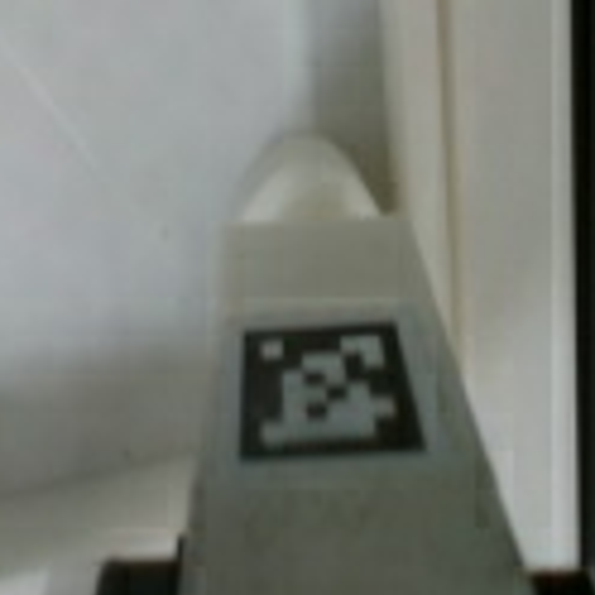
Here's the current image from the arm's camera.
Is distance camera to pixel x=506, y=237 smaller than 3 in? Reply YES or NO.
NO
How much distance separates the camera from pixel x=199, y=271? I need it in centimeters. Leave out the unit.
15.8
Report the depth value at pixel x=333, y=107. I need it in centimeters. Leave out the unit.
15.5
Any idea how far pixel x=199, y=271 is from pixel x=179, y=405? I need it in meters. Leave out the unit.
0.017
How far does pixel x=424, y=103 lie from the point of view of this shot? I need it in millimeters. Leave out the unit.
130
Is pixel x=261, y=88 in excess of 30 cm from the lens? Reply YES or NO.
NO
